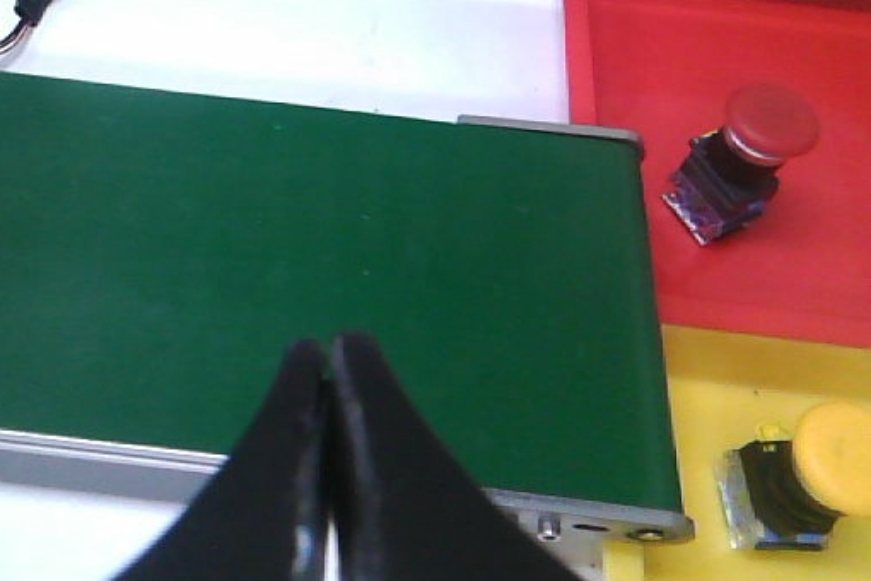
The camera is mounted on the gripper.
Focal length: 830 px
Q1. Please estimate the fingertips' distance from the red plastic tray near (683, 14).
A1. The red plastic tray near (683, 14) is 17.0 inches away.

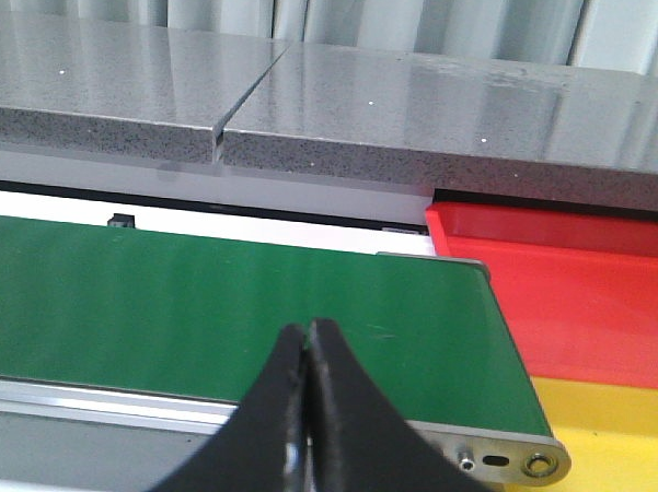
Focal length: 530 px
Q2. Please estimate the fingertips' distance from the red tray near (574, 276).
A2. The red tray near (574, 276) is 17.6 inches away.

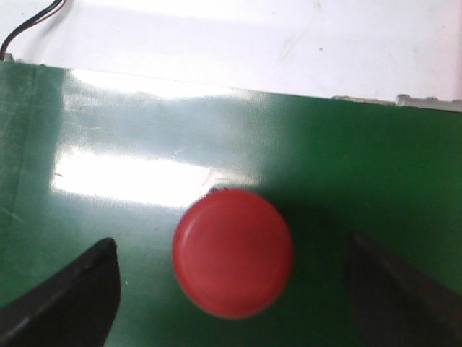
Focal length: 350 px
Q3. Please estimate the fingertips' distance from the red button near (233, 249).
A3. The red button near (233, 249) is 0.2 inches away.

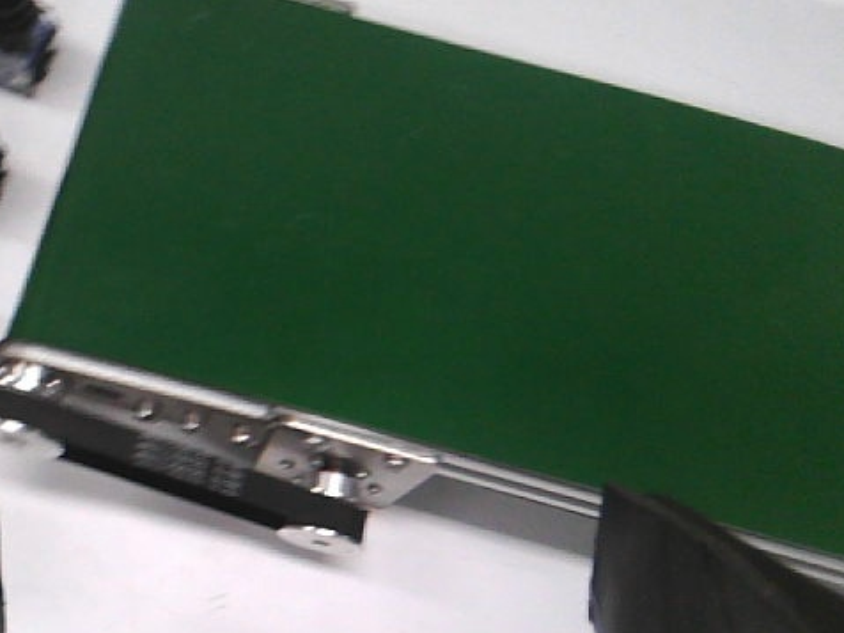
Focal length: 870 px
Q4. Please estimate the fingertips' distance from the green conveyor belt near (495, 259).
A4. The green conveyor belt near (495, 259) is 7.5 inches away.

